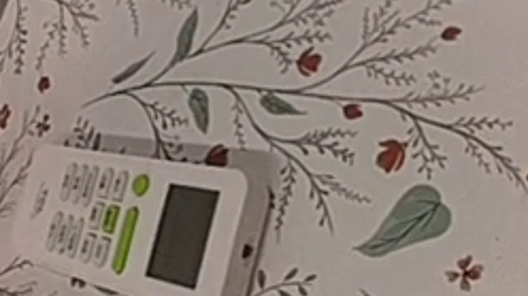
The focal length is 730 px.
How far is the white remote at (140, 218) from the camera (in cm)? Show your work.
Physical size ≈ 5.3 cm
Opposite edges: (122, 292), (155, 159)
Size in the image = √((155 - 122)² + (292 - 159)²) = 137 px
Distance from the camera = focal length · physical size / size in the image = 730 · 5.3 / 137 = 28.2 cm
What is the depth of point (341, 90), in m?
0.265
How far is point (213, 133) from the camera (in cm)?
28.8
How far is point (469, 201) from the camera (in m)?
0.223
